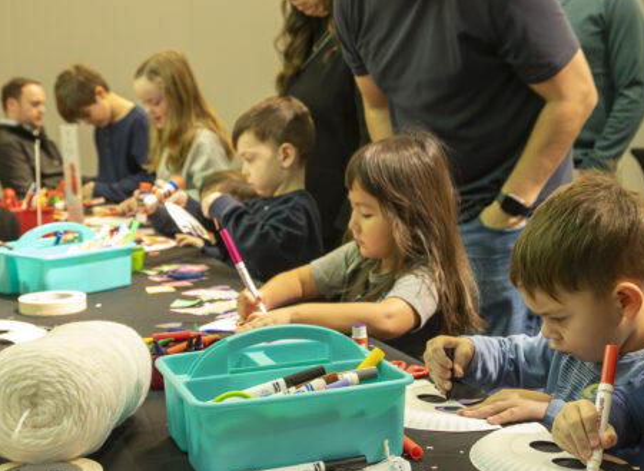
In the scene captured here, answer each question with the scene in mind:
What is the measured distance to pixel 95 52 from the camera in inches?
210

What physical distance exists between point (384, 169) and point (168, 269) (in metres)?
0.69

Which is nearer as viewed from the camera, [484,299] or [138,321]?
[138,321]

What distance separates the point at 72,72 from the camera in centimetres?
399

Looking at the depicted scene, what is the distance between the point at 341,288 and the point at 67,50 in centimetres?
381

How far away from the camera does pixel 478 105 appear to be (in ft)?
6.85

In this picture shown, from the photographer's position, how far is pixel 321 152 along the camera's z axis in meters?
2.56

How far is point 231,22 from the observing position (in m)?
5.67

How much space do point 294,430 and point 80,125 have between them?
3448 mm

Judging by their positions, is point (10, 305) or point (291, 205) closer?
point (10, 305)

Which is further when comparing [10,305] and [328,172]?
[328,172]

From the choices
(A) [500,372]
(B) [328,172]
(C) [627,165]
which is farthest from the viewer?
(C) [627,165]

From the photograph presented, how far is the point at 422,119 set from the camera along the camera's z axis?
216cm

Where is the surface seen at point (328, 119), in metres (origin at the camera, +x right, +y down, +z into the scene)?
(0.02, -0.32, 2.54)

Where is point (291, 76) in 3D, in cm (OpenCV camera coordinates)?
(-9, -47, 268)

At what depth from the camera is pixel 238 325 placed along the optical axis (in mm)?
1521

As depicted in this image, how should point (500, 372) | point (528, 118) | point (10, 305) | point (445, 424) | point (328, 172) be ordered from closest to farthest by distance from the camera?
1. point (445, 424)
2. point (500, 372)
3. point (10, 305)
4. point (528, 118)
5. point (328, 172)

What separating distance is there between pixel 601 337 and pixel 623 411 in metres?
0.12

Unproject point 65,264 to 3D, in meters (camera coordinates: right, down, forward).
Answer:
(-0.52, 0.06, 1.83)

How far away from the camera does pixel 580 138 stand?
3.26 m

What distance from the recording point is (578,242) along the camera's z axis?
3.75ft

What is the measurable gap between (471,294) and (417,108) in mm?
552

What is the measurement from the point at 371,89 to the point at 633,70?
1284 millimetres
